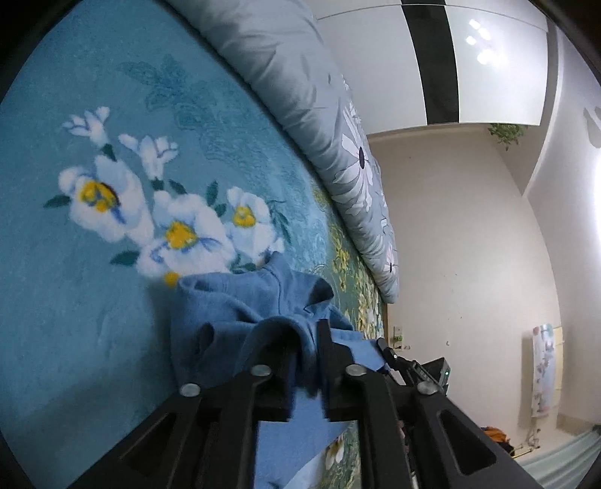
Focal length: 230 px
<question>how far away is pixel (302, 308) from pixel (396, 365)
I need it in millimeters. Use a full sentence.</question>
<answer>As the crow flies, pixel (396, 365) to pixel (302, 308) is 185 millimeters.</answer>
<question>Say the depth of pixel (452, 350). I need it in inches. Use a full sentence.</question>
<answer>The distance between the lens and pixel (452, 350) is 68 inches.</answer>
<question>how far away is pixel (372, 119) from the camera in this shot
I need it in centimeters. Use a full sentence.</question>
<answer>The distance from the camera to pixel (372, 119) is 143 centimeters.</answer>
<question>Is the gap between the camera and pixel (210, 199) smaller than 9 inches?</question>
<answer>yep</answer>
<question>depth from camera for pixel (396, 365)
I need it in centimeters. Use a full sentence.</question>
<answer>From the lens, pixel (396, 365) is about 32 centimeters away.</answer>
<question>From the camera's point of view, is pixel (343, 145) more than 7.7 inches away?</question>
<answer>yep</answer>
